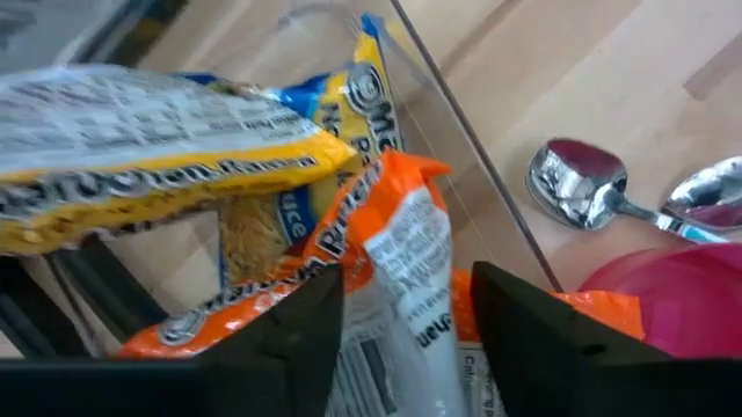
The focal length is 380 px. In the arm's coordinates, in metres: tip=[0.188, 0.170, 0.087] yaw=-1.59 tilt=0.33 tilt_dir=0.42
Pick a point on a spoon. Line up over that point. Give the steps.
Spoon: at (575, 180)
Where the gripper would land: (409, 277)
Offset right in the image ≈ 0.076 m
Offset up in the image ≈ 0.031 m
Image right, in the arm's axes = (cos(yaw), sin(yaw)) = (cos(-1.59), sin(-1.59)) = (-0.019, -1.000)
Image up, in the arm's axes = (-sin(yaw), cos(yaw)) = (1.000, -0.019)
Move = offset right * image right + offset up * image up = 0.076 * (-0.019, -1.000) + 0.031 * (1.000, -0.019) = (0.030, -0.077) m
New position = tip + move = (0.188, 0.170) + (0.030, -0.077) = (0.218, 0.093) m
Distance to move = sqrt(0.030^2 + (-0.077)^2) = 0.083 m
Lined up to begin with (within 0.02 m)? 0.083 >= 0.02, so no
